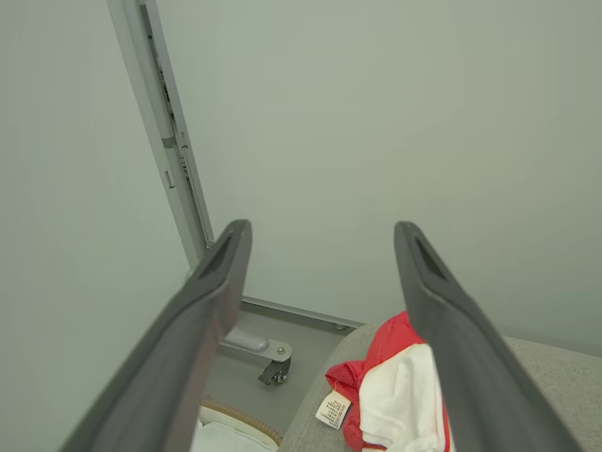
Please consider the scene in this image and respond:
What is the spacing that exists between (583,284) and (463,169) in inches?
10.76

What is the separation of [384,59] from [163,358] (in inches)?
21.91

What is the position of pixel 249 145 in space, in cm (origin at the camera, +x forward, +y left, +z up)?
(70.6, 10.2, 16.1)

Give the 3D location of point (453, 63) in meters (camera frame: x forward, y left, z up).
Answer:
(0.486, -0.218, 0.232)

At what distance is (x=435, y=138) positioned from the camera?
0.547m

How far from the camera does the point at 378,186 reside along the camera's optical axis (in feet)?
2.068

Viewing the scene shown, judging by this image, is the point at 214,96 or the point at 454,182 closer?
the point at 454,182

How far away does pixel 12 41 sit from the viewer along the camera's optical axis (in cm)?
41.8

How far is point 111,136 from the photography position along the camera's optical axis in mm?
563

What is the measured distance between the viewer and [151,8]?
610 millimetres

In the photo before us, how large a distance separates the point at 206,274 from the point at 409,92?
53.1 centimetres

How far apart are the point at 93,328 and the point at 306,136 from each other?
48.0cm

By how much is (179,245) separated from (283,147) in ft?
0.965

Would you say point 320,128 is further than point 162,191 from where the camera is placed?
No

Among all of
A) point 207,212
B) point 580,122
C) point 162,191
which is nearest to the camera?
point 580,122

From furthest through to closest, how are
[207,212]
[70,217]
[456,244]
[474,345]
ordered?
[207,212]
[456,244]
[70,217]
[474,345]

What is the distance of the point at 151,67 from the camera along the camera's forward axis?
62.7 cm

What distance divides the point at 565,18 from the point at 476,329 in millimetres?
529

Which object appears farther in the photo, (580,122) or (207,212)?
(207,212)

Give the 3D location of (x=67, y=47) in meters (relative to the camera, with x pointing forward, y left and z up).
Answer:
(0.480, 0.323, 0.247)

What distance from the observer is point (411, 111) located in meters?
0.542

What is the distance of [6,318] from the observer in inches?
18.20

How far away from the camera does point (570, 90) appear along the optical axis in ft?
1.447
